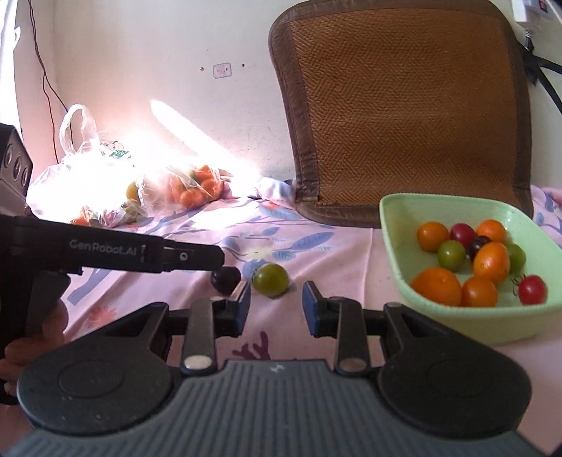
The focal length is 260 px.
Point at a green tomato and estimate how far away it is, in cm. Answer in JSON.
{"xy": [271, 280], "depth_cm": 20.3}
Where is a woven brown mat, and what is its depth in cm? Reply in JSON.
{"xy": [404, 105], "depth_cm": 29.8}
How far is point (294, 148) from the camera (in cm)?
39.3
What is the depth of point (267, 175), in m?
0.444
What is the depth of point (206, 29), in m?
0.336
